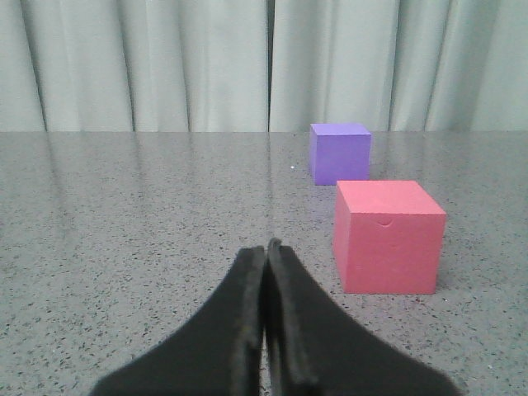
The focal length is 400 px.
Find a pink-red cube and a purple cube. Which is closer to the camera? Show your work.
Pink-red cube: at (389, 223), depth ~ 25.2 cm
Purple cube: at (340, 146), depth ~ 44.9 cm
Comparison: 25.2 < 44.9
Closer: pink-red cube
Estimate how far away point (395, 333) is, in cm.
23.5
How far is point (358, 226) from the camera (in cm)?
25.4
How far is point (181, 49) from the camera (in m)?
0.681
